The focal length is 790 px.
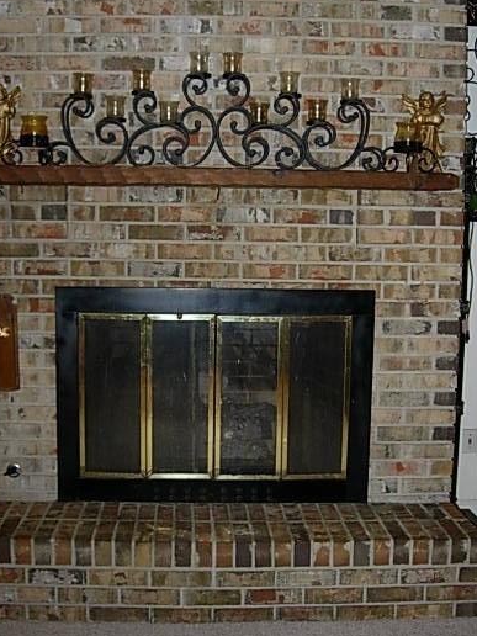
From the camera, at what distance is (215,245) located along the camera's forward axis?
2.92 m

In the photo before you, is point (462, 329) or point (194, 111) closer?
point (194, 111)

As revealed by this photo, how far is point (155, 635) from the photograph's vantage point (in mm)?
2637

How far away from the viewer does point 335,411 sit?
3.04m

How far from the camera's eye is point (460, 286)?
3010 millimetres

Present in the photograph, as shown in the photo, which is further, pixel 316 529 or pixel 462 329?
pixel 462 329

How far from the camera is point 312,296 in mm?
2962

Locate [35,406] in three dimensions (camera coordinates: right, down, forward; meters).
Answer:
(-0.77, 0.33, 2.97)

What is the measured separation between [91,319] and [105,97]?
815mm

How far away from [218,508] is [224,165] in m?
1.28

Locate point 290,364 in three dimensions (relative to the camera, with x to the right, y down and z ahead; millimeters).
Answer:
(197, 176, 3013)

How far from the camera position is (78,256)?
291 centimetres

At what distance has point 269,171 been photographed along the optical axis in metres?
2.73

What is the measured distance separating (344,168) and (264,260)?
0.45 meters

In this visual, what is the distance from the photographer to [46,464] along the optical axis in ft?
9.81

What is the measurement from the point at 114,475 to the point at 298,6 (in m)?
1.87

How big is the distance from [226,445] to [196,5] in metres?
1.64

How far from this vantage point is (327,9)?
2839mm

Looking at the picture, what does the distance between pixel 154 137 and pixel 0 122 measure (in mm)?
543

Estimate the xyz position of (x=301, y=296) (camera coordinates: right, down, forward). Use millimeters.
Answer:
(235, -81, 2959)
